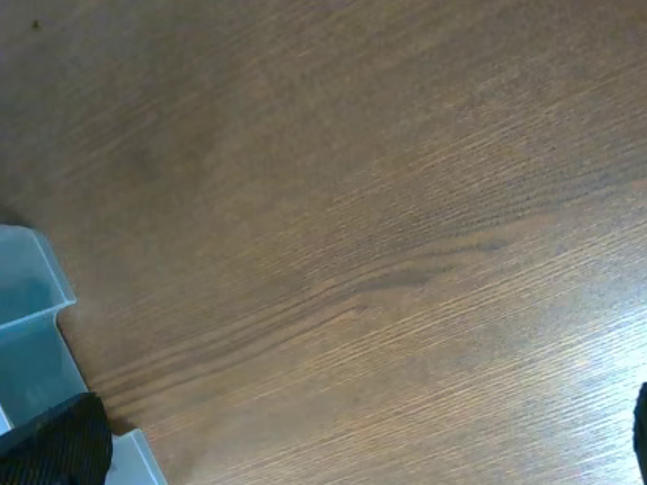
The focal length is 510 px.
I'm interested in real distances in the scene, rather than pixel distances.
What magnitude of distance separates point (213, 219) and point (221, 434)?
0.498 feet

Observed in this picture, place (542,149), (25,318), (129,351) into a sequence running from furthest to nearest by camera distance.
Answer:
(129,351), (25,318), (542,149)

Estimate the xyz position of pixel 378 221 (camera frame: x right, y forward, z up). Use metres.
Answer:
(0.037, 0.334, 0.014)

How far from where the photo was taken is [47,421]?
0.269 ft

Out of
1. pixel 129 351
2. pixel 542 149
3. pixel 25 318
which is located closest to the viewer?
pixel 542 149

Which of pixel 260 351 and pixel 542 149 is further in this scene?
pixel 260 351

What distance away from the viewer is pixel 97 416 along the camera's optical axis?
0.313 ft

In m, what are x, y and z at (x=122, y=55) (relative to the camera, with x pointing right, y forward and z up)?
(-0.142, 0.365, 0.133)

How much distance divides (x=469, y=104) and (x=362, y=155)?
7.5 centimetres

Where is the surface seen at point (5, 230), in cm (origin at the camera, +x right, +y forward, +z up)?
(-22.5, 37.1, 0.9)

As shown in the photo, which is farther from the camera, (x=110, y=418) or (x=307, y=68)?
(x=110, y=418)

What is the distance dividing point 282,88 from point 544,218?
191 mm

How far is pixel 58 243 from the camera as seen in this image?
1.256 ft

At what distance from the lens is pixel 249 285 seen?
1.162 ft

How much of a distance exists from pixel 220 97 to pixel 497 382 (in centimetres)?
26.6

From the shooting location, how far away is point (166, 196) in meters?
0.364

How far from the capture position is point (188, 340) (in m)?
0.366

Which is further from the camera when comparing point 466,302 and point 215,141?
point 215,141

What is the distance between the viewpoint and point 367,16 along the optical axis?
0.328m

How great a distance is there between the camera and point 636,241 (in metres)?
0.301

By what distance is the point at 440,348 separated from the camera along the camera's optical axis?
1.081ft

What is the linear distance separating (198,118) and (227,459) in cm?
24.1

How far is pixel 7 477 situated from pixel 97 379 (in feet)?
1.117
